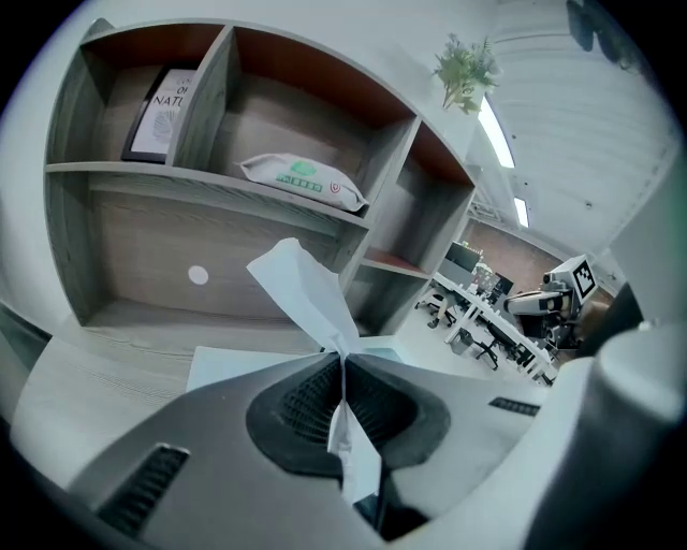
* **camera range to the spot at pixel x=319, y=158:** 28.8 cm.
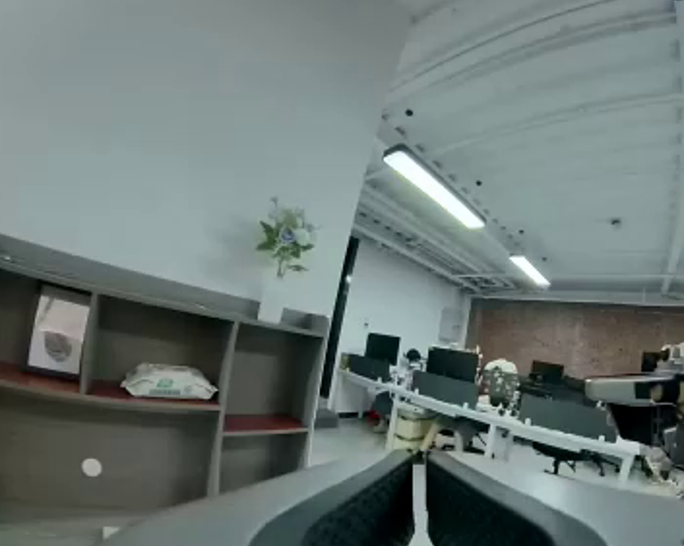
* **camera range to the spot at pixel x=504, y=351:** 481.9 cm.
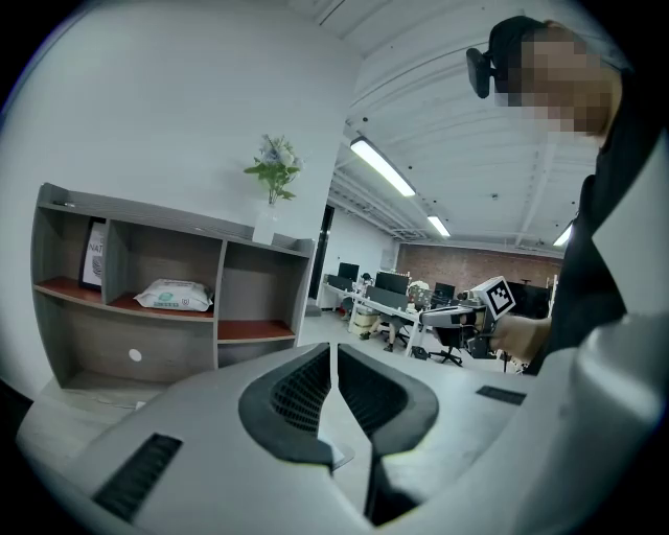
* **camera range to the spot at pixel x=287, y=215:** 56.2 cm.
